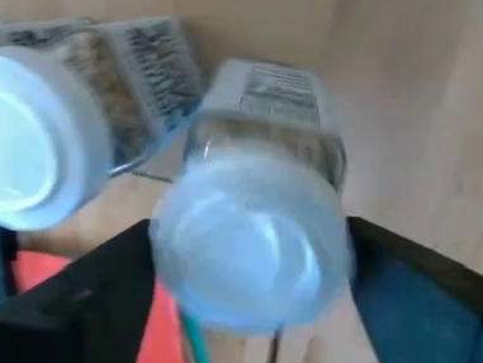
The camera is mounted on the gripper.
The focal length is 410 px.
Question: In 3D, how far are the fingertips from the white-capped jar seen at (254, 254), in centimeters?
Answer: I'd put it at 2.6 cm.

